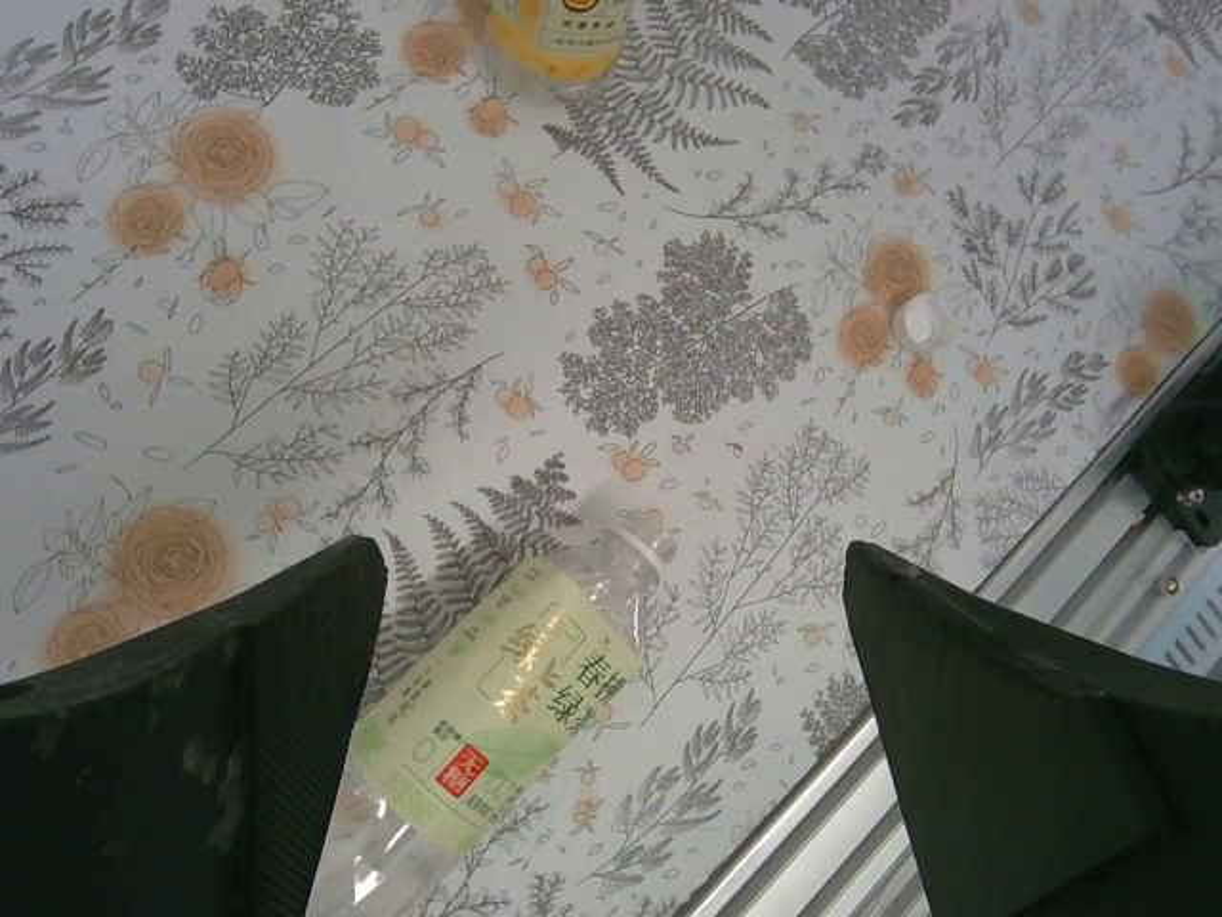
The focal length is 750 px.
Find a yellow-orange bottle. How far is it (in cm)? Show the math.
Location: (562, 42)
Endpoints: (493, 42), (623, 42)
Size in pixels = 623 - 493 = 130 px
Physical size ≈ 5.9 cm
Depth = focal length × physical size / size in pixels = 750 × 5.9 / 130 = 34.0 cm
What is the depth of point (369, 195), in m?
0.330
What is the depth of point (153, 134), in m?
0.312
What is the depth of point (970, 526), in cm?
38.5
